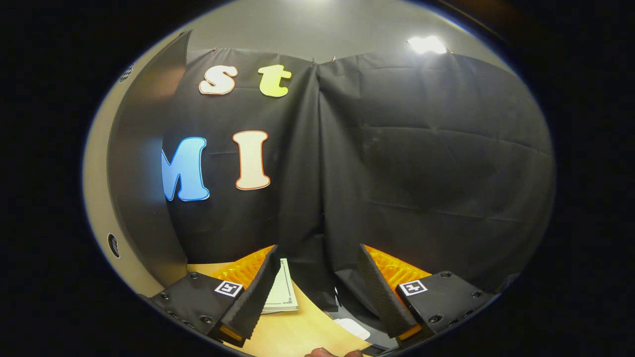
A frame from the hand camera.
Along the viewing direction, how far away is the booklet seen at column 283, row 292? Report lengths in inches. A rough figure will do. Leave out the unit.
14

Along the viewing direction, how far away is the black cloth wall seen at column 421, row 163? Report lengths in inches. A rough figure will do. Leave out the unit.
20

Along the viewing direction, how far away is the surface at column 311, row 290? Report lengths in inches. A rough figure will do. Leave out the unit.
33

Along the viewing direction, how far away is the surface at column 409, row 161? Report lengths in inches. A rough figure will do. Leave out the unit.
21

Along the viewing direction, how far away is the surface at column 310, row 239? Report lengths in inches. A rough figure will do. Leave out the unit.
31

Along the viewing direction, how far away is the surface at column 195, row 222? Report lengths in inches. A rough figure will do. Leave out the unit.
21

